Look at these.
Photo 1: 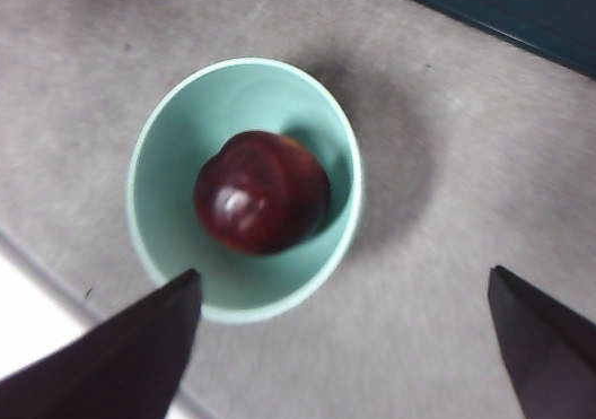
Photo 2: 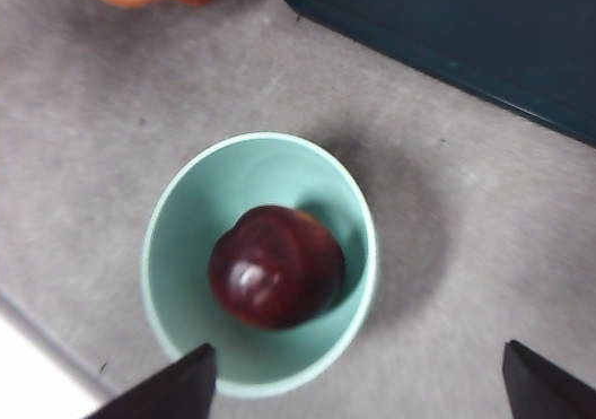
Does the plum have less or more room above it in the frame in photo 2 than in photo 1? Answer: More.
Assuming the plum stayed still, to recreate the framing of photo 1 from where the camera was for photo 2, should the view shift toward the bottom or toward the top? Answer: Toward the bottom.
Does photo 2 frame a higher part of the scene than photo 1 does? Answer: Yes.
